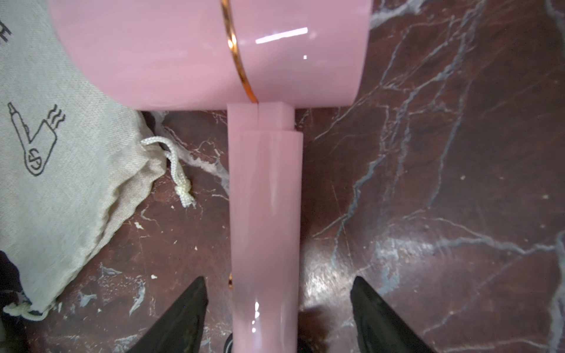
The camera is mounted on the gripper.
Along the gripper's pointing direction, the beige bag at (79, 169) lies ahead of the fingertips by 3.3 inches.
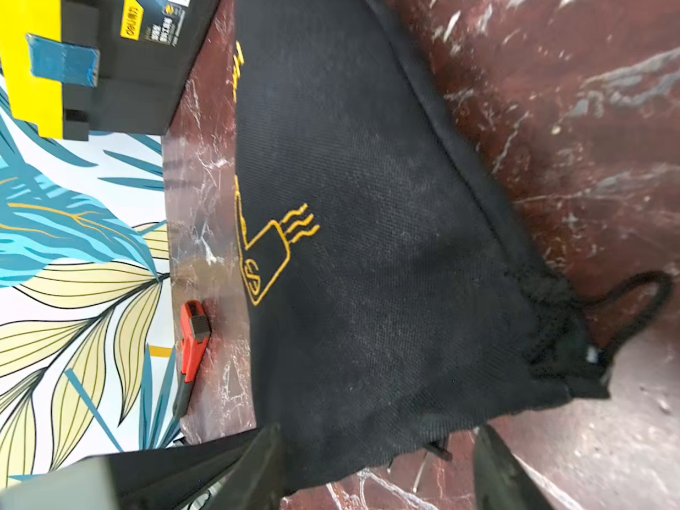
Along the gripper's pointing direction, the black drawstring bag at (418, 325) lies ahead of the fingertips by 1.7 inches.
